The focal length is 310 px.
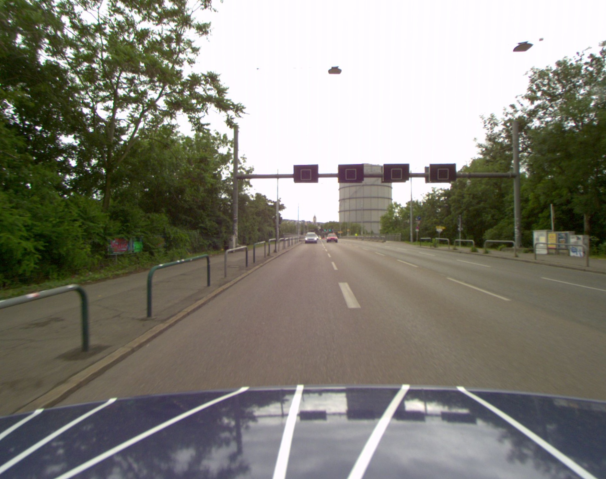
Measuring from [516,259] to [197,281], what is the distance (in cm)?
1641

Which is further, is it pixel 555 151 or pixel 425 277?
pixel 555 151

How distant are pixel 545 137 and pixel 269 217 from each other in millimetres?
28691

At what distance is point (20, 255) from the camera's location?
783cm

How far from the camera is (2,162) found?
8.09m

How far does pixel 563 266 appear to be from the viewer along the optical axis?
14.1 metres

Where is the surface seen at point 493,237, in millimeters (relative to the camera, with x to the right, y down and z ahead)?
(15825, -202, 26020)

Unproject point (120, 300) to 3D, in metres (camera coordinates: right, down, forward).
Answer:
(-4.29, 1.43, 7.37)

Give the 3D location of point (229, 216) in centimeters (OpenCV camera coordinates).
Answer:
(-640, -200, 2713)

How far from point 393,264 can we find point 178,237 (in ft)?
36.5

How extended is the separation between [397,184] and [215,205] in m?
13.0

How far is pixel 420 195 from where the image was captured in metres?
50.4

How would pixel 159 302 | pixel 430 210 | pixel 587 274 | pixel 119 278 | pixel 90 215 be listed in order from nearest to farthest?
pixel 159 302, pixel 119 278, pixel 90 215, pixel 587 274, pixel 430 210

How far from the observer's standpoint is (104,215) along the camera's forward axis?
42.8ft

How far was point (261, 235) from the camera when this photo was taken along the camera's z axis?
37.6 metres

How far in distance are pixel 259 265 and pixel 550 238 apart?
17.0 m

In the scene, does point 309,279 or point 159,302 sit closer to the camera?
point 159,302

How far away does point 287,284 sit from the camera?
952 cm

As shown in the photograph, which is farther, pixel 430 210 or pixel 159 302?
pixel 430 210

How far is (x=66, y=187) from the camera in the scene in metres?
12.2

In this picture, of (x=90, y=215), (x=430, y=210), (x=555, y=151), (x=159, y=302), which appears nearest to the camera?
(x=159, y=302)

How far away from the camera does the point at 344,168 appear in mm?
21779

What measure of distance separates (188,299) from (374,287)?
200 inches
